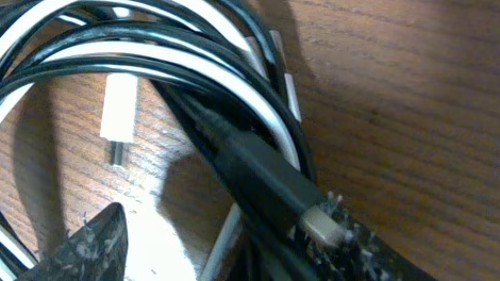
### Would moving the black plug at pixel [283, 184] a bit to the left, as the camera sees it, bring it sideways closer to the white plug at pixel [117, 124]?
yes

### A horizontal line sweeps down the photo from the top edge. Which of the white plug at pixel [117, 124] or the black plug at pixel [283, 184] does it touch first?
the white plug

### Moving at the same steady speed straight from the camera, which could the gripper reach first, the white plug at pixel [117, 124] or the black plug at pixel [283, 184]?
the black plug

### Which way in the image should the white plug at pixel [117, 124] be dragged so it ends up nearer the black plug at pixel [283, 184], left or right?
right

